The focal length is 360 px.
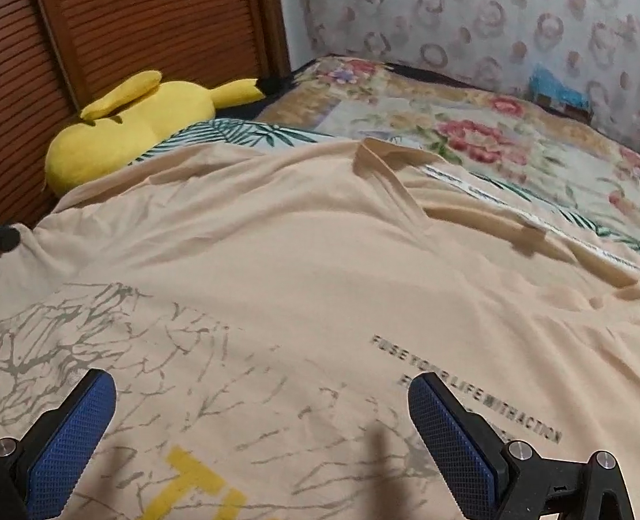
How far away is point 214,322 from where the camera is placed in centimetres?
17.5

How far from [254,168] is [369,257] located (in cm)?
11.6

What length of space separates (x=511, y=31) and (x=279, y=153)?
1804 millimetres

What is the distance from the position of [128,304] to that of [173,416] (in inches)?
3.14

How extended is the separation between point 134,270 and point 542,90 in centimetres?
187.7

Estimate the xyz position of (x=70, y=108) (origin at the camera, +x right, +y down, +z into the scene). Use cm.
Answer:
(-55.1, -35.8, 60.9)

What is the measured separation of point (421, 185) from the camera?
241 mm

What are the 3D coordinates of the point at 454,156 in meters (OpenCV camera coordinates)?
(0.327, -0.244, 0.784)

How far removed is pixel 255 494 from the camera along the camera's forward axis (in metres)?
0.116

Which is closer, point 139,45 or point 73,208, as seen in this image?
point 73,208

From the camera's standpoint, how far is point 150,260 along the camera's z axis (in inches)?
8.23

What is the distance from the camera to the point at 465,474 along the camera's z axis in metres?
0.072

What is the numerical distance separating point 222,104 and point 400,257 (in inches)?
25.31

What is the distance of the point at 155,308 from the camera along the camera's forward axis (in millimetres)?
184

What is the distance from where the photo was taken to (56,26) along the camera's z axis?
46.7cm

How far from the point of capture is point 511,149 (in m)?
0.830

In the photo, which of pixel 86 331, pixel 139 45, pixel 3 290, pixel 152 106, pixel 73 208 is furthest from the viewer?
pixel 139 45

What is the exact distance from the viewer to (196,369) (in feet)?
0.514

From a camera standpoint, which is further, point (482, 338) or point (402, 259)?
point (402, 259)

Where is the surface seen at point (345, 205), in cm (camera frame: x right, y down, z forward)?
(1.7, -3.5, 22.9)

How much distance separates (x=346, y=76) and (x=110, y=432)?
1240 millimetres

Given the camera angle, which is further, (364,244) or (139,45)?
(139,45)

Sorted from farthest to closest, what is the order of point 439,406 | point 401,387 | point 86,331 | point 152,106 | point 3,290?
point 152,106, point 3,290, point 86,331, point 401,387, point 439,406
